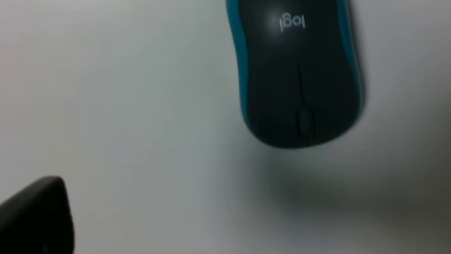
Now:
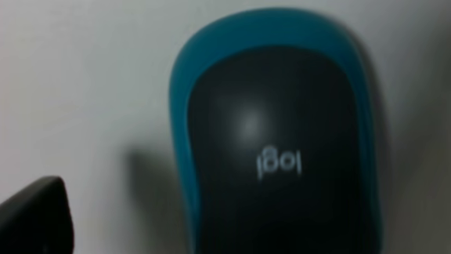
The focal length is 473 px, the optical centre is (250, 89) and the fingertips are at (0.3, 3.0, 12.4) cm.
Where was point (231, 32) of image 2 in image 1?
out of view
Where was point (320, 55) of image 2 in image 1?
out of view
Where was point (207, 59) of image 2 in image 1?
out of view
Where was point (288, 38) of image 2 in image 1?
out of view
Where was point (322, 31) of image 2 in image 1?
out of view
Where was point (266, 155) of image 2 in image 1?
[284, 18]
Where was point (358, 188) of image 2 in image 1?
[339, 41]
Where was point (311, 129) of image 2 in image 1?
[309, 3]
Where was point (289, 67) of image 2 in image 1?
out of view
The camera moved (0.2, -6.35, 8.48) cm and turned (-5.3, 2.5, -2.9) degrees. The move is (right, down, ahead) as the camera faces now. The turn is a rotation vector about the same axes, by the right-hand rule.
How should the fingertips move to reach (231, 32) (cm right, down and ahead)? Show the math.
In image 1: out of view, so can't triangulate
Estimated depth ≈ 12.4 cm
Right of the camera = (x − centre x) × depth / focal length = (231 − 250) × 12.4 / 473 = -0.5 cm
Down from the camera = (y − centre y) × depth / focal length = (32 − 89) × 12.4 / 473 = -1.5 cm
Offset = (right, down, depth) − fingertips = (-0.5, -1.5, 12.4) − (0.3, 3.0, 12.4) = (-0.8, -4.5, 0.0) cm
Between the fingers? no
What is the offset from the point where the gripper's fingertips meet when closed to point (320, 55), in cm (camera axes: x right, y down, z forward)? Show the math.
In image 1: out of view, so can't triangulate
Estimated depth ≈ 12.0 cm
Right of the camera = (x − centre x) × depth / focal length = (320 − 250) × 12.0 / 473 = 1.8 cm
Down from the camera = (y − centre y) × depth / focal length = (55 − 89) × 12.0 / 473 = -0.9 cm
Offset = (right, down, depth) − fingertips = (1.8, -0.9, 12.0) − (0.3, 3.0, 12.4) = (1.5, -3.9, -0.4) cm
Between the fingers? no
